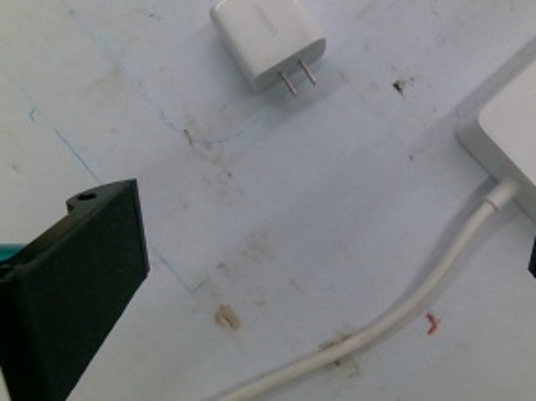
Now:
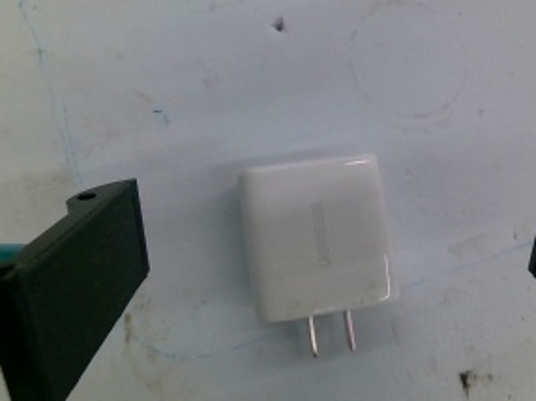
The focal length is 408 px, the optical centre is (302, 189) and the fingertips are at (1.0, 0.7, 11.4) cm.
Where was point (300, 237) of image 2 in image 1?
[255, 26]
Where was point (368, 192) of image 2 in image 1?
out of view
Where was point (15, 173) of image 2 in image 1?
[89, 81]
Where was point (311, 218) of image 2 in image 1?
[256, 12]
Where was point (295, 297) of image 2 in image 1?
[265, 57]
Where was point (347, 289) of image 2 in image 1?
[292, 41]
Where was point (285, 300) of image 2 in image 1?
[260, 60]
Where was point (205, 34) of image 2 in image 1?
out of view
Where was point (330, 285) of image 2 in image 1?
[282, 43]
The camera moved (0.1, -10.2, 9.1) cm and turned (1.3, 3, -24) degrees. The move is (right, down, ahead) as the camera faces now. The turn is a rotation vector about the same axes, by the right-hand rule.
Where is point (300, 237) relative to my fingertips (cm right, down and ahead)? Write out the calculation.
Same point in image 1: (255, 26)
Lens distortion: small
Without the rotation = (255, 26) rotated by (-1.3, -3, 24) degrees = (303, 27)
Parallax in y = 27 - 237 = -210 px
Pixels from centre = 27 - 189 = -162 px
Depth = (focal length * move down - pixels from centre * move ahead) / parallax = (408 * (-10.2) - (-162) * 9.1) / (-210) = (-4161.6 - (-1474.2)) / (-210) = -2687.4 / (-210) = 12.8 cm
Right of the camera = (x - centre x) * depth / focal length = (300 - 302) * 12.8 / 408 = -0.1 cm
Down from the camera = (y - centre y) * depth / focal length = (237 - 189) * 12.8 / 408 = 1.5 cm
Offset = (right, down, depth) - fingertips = (-0.1, 1.5, 12.8) - (1.0, 0.7, 11.4) = (-1.1, 0.8, 1.4) cm
Is that point where the fingertips would close? maybe
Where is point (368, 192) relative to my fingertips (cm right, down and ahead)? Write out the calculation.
Same point in image 1: out of view, so can't triangulate
Depth by eye ≈ 13.1 cm
Right of the camera = (x - centre x) * depth / focal length = (368 - 302) * 13.1 / 408 = 2.1 cm
Down from the camera = (y - centre y) * depth / focal length = (192 - 189) * 13.1 / 408 = 0.1 cm
Offset = (right, down, depth) - fingertips = (2.1, 0.1, 13.1) - (1.0, 0.7, 11.4) = (1.1, -0.6, 1.7) cm
Is that point where the fingertips would close? no
